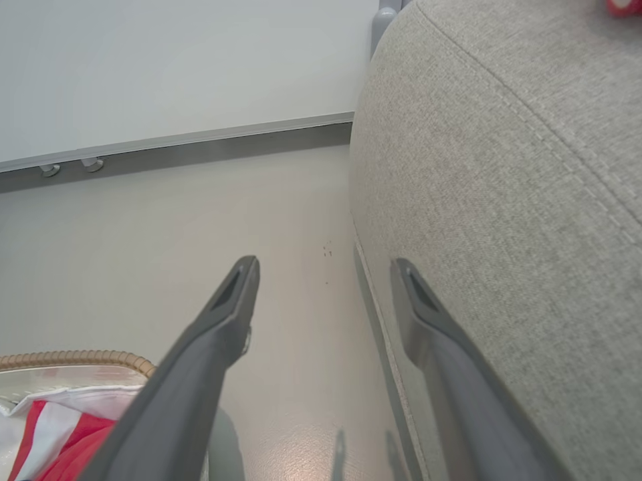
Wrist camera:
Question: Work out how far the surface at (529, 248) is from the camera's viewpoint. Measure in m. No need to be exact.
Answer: 0.12

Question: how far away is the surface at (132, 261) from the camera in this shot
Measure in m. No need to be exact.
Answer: 0.49

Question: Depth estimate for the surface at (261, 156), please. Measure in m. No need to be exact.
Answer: 0.63

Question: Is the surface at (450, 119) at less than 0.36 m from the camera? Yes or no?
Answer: yes

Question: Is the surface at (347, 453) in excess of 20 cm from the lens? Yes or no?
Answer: yes

